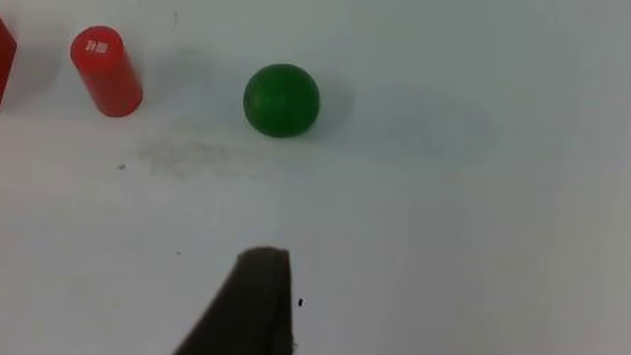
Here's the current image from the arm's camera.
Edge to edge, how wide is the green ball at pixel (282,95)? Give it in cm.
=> roughly 4.4 cm
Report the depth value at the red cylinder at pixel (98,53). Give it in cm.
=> roughly 48.0 cm
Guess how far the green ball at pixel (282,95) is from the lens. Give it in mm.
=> roughly 492 mm
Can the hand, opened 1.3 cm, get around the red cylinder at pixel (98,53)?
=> no
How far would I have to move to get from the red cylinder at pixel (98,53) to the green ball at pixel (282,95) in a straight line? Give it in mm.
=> roughly 104 mm
